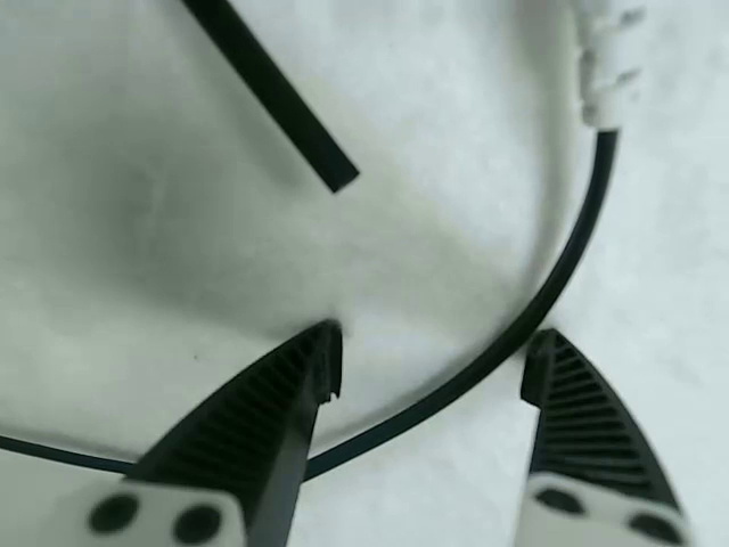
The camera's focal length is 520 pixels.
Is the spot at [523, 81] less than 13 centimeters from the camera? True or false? true
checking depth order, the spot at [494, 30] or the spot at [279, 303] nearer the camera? spot at [494, 30]
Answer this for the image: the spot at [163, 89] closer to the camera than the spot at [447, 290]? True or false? true
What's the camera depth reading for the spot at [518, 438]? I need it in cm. 13.1
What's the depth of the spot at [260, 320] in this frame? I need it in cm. 11.4
